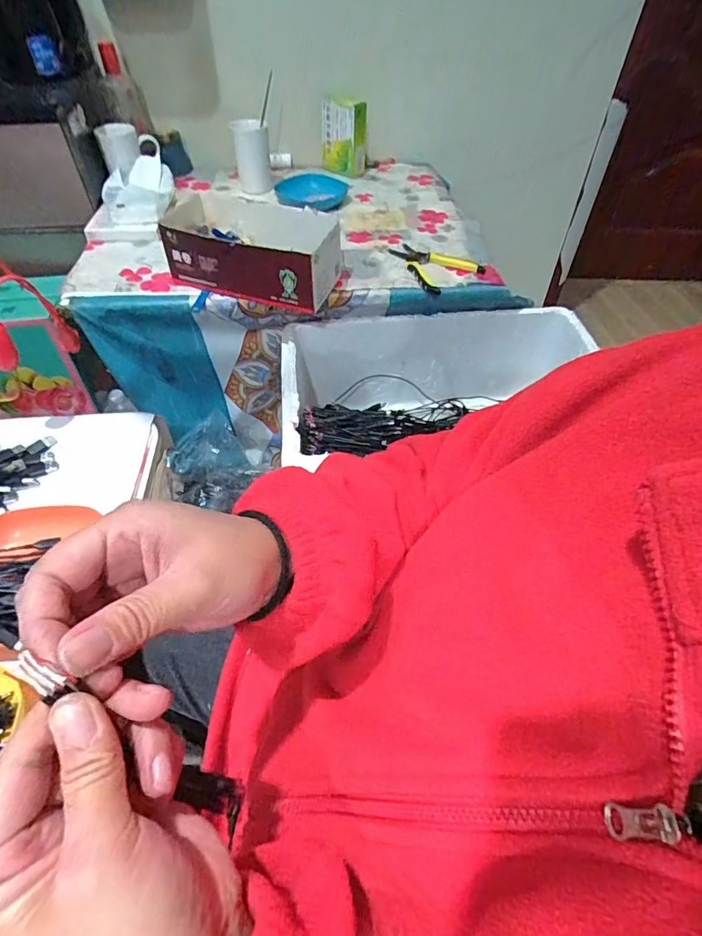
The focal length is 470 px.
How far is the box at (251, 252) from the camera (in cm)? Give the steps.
Edge pixels: (158, 228), (343, 267)
Actual size across the line of sight ~ 29.9 cm
Apparent size = sqrt((343 - 158)**2 + (267 - 228)**2) = 189 px
Depth = focal length * actual size / apparent size = 470 * 29.9 / 189 = 74.4 cm
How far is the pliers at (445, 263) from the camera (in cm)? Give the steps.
Edge pixels: (387, 249), (485, 274)
Actual size across the line of sight ~ 17.3 cm
Apparent size = sqrt((485 - 387)**2 + (274 - 249)**2) = 101 px
Depth = focal length * actual size / apparent size = 470 * 17.3 / 101 = 80.5 cm
